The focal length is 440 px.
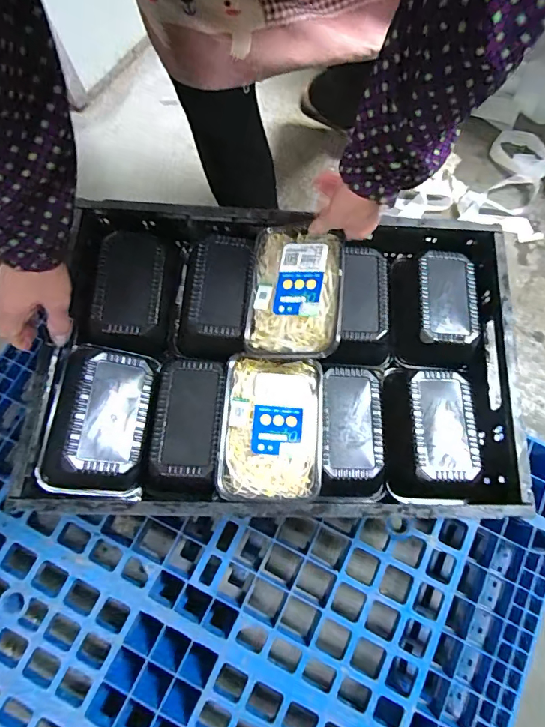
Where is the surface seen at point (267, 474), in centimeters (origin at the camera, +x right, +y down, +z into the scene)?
(-0.5, 13.0, 52.9)

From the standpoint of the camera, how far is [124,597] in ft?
2.286

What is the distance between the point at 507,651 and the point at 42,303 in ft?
2.689

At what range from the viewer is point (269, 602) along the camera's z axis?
0.831 metres

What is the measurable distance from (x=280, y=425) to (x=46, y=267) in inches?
11.94

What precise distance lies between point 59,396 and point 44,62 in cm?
36.1

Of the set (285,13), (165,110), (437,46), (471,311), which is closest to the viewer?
(437,46)

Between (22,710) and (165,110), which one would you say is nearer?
(22,710)

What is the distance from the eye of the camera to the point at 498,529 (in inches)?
28.54

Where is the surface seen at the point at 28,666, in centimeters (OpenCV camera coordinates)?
(-35.6, 44.2, 68.2)

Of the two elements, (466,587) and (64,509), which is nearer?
(64,509)

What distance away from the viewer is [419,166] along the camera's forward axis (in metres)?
0.409

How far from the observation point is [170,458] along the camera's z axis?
0.534 meters

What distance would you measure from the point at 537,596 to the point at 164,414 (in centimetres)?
64.3

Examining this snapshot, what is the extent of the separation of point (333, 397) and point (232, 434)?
13.6 cm

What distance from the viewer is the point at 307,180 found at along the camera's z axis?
3.442 ft

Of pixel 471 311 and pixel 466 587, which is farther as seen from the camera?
pixel 466 587

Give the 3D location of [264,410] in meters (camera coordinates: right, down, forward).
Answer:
(-0.009, 0.057, 0.542)

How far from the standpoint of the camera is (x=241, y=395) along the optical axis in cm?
55.3

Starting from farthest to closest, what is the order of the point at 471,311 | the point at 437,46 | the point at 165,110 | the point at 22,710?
the point at 165,110, the point at 22,710, the point at 471,311, the point at 437,46

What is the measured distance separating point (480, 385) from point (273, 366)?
0.946ft

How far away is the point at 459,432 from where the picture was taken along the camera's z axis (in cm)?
54.9

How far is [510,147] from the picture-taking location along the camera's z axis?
1.020 m
